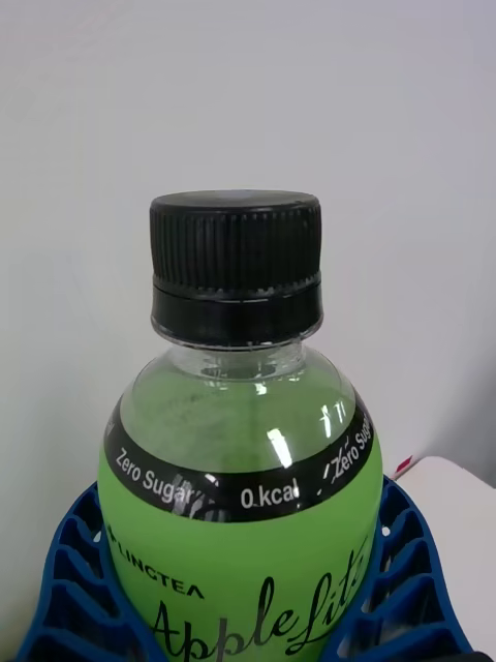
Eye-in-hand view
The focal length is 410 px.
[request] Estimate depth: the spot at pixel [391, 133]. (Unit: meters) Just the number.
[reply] 0.324
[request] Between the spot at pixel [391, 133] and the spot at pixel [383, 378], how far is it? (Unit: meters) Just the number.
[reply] 0.249
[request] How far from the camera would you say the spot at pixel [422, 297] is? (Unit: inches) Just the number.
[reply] 16.8
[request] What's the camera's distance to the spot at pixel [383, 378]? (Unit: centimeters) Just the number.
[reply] 45.3
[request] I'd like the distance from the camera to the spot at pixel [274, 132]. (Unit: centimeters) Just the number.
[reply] 26.9
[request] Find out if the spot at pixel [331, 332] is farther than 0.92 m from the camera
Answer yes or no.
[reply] No
